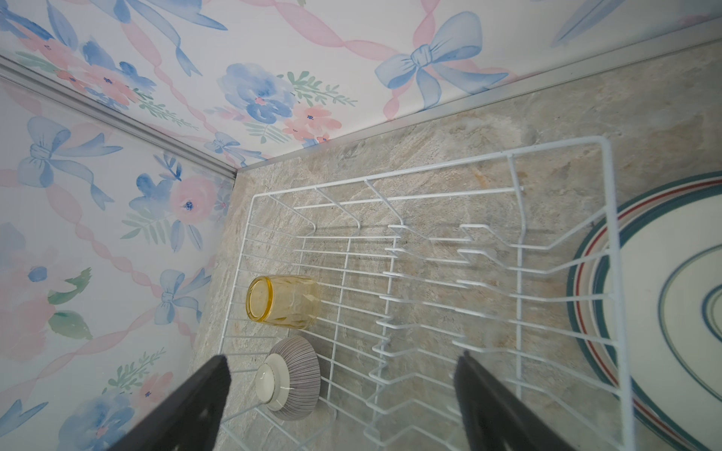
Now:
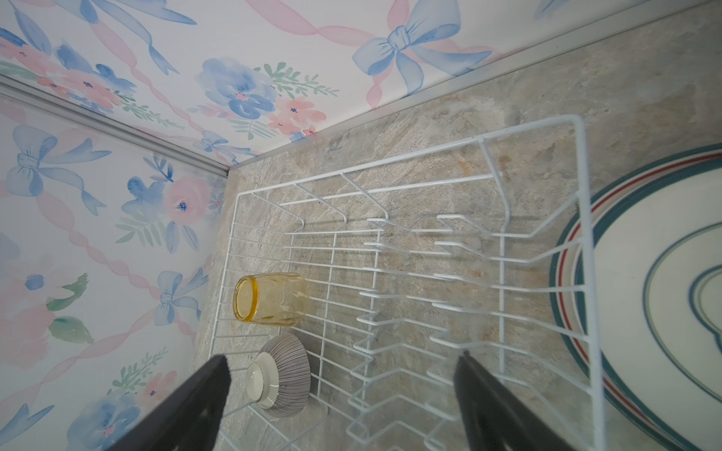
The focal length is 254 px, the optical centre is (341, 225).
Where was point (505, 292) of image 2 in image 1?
[522, 301]
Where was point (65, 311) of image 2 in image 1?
[66, 305]
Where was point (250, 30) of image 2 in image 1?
[279, 39]
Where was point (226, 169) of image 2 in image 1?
[234, 171]
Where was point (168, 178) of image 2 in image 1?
[177, 177]
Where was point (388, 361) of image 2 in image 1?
[400, 367]
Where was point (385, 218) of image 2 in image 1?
[402, 225]
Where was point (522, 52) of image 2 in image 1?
[538, 76]
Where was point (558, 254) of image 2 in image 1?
[576, 266]
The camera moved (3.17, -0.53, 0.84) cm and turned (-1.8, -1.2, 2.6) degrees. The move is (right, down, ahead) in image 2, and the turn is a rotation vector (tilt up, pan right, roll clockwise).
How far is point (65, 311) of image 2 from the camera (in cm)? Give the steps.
Same point in image 1: (66, 305)
Lens distortion: small
Without the rotation = (66, 305) rotated by (1.8, 1.2, -2.6) degrees = (83, 307)
Parallax in x = 83 − 65 = 18 px
Pixels from centre = 83 − 341 = -258 px
Depth = (focal length × move right − pixels from centre × move ahead) / parallax = (254 × 3.17 − (-258) × 0.84) / 18 = (805.18 − (-216.72)) / 18 = 1021.9 / 18 = 56.8 cm
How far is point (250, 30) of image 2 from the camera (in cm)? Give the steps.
Same point in image 1: (279, 39)
Lens distortion: small, but non-square pixels can throw off triangulation
Estimated depth ≈ 34.6 cm
